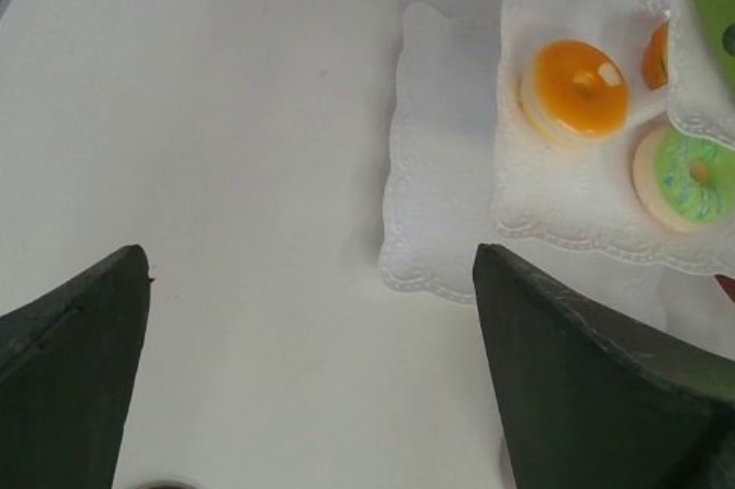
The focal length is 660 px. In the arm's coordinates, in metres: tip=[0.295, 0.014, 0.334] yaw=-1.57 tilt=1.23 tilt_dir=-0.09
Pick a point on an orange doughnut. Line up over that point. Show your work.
Orange doughnut: pixel (574, 93)
Going straight down, the gripper lands at: (202, 358)
Gap right in the image ≈ 0.199 m
Gap up in the image ≈ 0.143 m
Image right, in the arm's axes = (cos(yaw), sin(yaw)) = (cos(-1.57), sin(-1.57)) = (0.001, -1.000)
Image up, in the arm's axes = (-sin(yaw), cos(yaw)) = (1.000, 0.001)
Move = gap right × image right + gap up × image up = 0.199 × (0.001, -1.000) + 0.143 × (1.000, 0.001) = (0.143, -0.199) m
Goal = tip + move = (0.295, 0.014) + (0.143, -0.199) = (0.438, -0.185) m
Length of the move = √(0.143² + (-0.199)²) = 0.245 m
Lined up already (within 0.02 m)? 0.245 ≥ 0.02, so no
